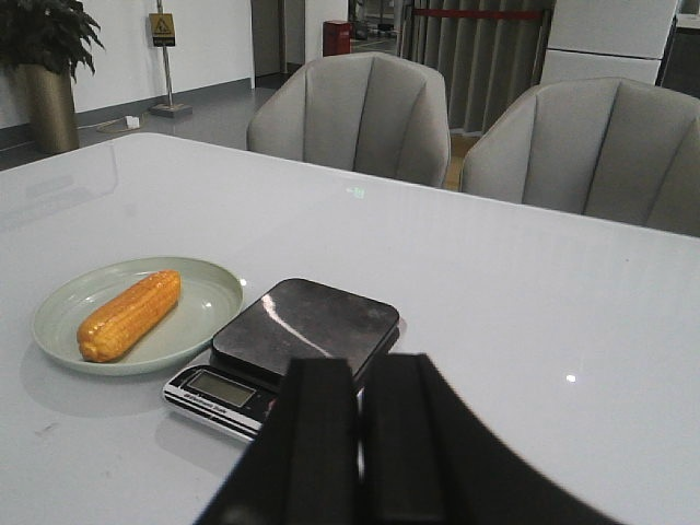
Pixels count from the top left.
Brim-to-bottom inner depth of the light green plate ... 2.1 cm
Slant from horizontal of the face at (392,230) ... 0 degrees
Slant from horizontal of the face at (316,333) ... 1 degree
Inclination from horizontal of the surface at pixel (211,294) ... 11 degrees
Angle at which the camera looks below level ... 28 degrees
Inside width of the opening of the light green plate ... 19.1 cm
